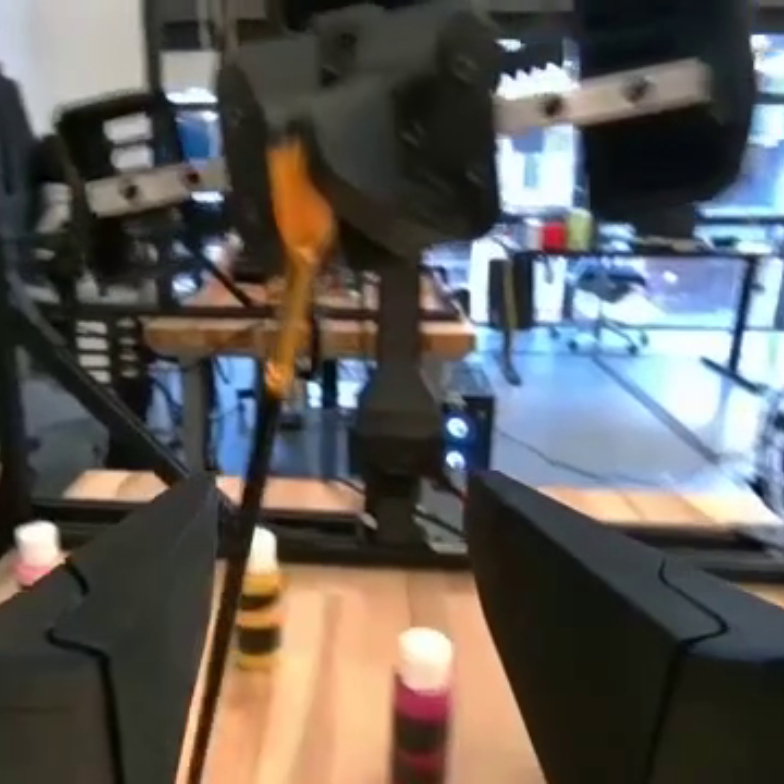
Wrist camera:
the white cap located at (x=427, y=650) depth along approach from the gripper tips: 20.5 cm
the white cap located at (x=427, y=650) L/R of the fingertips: right
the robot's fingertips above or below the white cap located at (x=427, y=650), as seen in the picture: above
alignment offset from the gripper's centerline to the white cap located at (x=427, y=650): 6.2 cm right and 20.7 cm down
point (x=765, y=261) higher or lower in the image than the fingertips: higher
